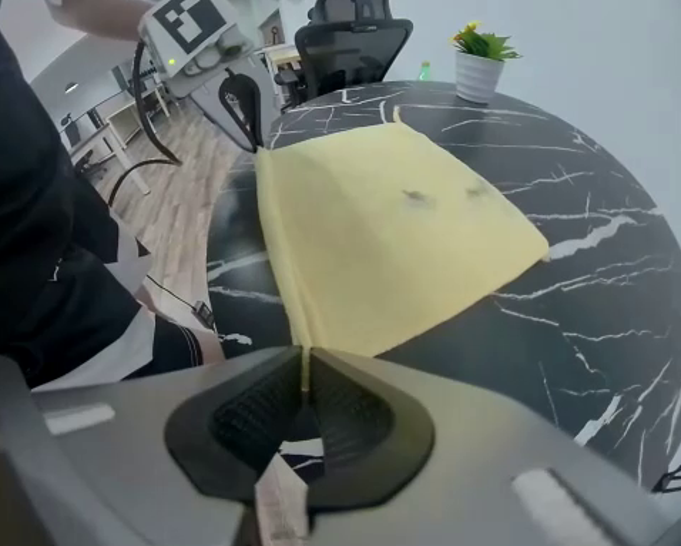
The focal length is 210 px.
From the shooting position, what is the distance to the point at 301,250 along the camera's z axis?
16.4 cm

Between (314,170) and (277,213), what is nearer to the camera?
(277,213)

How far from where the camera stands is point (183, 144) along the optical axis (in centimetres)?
192.2

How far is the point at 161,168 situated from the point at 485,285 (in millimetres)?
2767

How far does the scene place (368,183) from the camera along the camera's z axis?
0.206 meters

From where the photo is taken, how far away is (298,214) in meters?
0.185

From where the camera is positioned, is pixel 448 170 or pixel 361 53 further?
pixel 361 53

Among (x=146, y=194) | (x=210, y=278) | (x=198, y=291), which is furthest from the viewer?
(x=146, y=194)

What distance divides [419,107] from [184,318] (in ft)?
3.928

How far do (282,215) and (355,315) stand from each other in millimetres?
111

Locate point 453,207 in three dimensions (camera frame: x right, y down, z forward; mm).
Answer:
(107, -58, 187)

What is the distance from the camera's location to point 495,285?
14.8 cm

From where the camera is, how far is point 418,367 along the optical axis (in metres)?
0.126

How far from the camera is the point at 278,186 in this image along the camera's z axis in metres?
0.214

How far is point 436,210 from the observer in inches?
7.25

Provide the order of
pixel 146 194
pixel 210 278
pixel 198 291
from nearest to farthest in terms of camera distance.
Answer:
pixel 210 278 < pixel 198 291 < pixel 146 194

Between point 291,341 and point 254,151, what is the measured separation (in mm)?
221

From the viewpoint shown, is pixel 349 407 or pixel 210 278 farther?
pixel 210 278

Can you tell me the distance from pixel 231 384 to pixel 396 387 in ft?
0.192

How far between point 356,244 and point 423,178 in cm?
11.7

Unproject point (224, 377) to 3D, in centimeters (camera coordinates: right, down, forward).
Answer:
(-4.2, 4.1, 7.1)

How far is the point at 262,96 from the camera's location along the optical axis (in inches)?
7.42

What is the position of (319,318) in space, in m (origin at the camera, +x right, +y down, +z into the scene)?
(-0.013, 0.031, 0.143)
